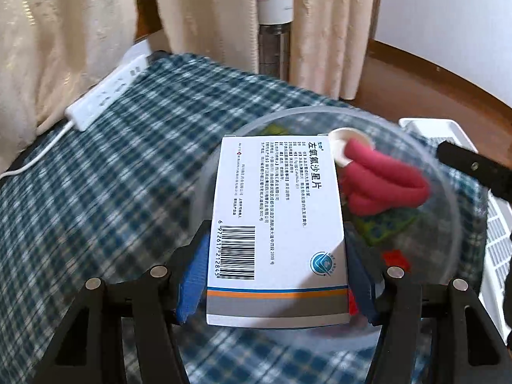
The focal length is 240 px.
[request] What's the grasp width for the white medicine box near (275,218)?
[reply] 6.1 centimeters, roughly.
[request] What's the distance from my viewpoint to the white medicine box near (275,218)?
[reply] Roughly 10.7 centimeters.
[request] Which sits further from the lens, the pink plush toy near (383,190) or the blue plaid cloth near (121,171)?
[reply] The blue plaid cloth, it's more distant.
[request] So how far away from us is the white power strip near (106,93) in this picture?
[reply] Roughly 31.7 centimeters.
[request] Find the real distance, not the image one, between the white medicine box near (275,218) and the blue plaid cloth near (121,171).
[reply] It's about 22.2 centimeters.
